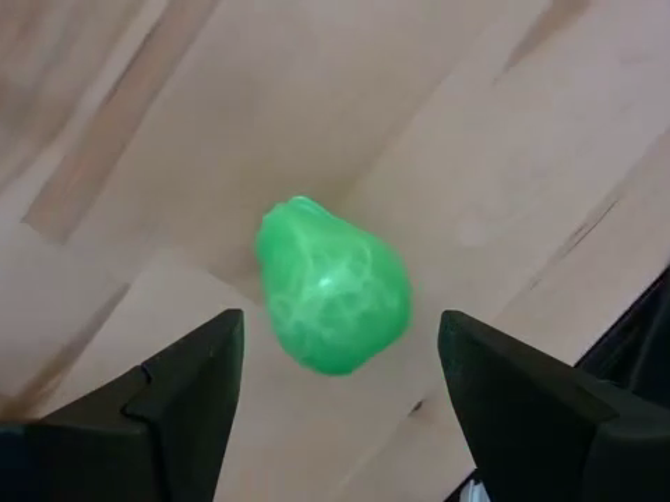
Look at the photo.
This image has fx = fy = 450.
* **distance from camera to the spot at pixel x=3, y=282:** 15.6 centimetres.
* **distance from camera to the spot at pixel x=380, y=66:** 16.3 centimetres.
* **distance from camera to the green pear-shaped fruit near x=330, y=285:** 12.6 centimetres.
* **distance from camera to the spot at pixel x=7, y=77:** 13.8 centimetres.
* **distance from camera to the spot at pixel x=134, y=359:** 17.5 centimetres.
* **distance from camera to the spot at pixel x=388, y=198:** 17.9 centimetres.
